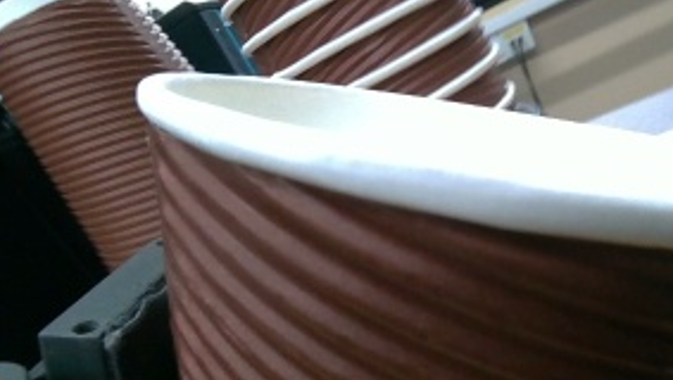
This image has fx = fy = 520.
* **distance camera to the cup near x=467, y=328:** 0.05 meters
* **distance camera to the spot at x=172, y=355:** 0.08 meters
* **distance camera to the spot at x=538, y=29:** 1.42 meters
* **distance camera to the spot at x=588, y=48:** 1.39 meters
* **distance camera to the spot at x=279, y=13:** 0.18 meters
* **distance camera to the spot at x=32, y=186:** 1.40 meters
